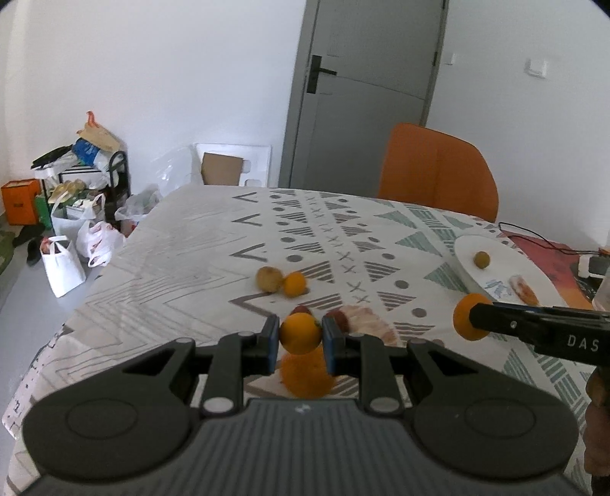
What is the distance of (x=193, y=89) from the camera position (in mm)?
1354

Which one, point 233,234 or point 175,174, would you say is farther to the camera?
point 175,174

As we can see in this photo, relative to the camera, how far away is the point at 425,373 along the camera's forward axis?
0.072 m

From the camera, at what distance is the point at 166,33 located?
1.119 m

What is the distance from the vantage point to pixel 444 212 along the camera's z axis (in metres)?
0.579

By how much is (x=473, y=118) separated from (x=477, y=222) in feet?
3.289

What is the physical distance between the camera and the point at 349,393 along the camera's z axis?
205 mm

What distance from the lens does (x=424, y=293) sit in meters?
0.324

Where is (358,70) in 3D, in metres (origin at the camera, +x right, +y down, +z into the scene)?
(0.327, -1.092, 1.396)

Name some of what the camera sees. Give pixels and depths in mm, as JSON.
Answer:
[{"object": "small orange fruit", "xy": [299, 333], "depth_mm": 136}, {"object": "patterned tablecloth", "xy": [171, 248], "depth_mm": 324}]

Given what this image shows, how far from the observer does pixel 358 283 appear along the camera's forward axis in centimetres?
32.8

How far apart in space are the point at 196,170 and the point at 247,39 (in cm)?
83.1

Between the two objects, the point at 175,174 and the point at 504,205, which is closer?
the point at 504,205

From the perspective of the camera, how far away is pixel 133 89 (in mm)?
1270

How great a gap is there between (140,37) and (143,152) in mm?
759

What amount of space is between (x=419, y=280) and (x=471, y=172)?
0.699 meters

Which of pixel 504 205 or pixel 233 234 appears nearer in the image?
pixel 233 234

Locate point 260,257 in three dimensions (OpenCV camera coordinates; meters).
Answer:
(-0.050, 0.002, 0.333)
